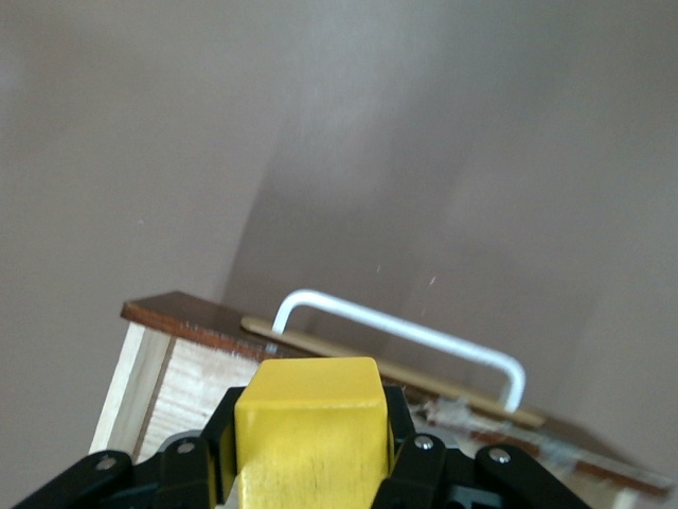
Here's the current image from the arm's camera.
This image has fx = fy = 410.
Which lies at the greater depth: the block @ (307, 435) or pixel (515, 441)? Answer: Pixel (515, 441).
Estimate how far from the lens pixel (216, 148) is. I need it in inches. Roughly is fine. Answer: 15 in.
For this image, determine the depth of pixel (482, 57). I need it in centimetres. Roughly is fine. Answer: 38 cm.
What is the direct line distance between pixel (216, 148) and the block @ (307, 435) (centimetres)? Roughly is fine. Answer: 33 cm.
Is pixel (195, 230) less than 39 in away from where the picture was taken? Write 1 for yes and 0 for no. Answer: 1
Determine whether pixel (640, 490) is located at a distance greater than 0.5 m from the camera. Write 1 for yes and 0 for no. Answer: 0
